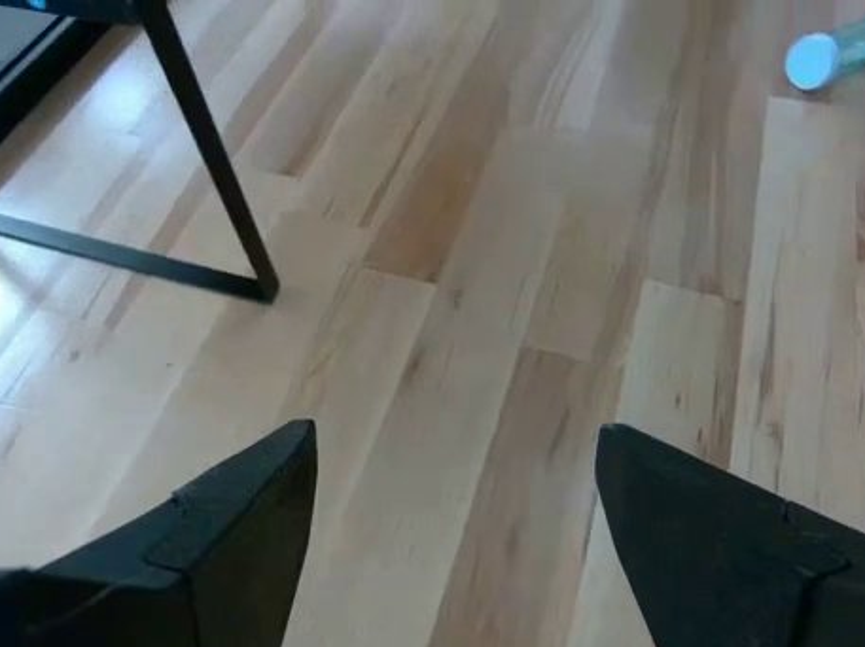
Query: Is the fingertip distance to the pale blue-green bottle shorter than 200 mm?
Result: Nope
